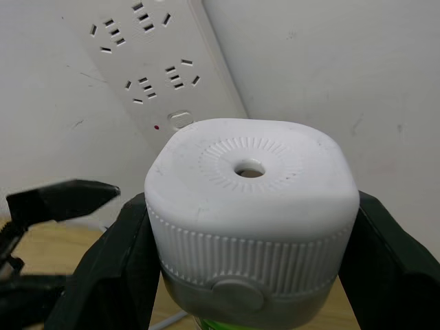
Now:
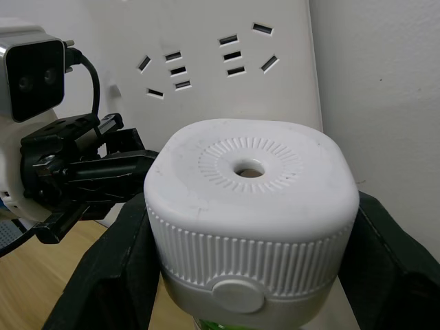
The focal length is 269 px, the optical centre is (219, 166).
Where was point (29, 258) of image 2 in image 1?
out of view
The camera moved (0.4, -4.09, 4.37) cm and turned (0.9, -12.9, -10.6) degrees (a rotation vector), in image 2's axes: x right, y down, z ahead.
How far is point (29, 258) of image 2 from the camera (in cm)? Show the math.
Match in image 1: out of view, so can't triangulate
Depth ≈ 45.0 cm
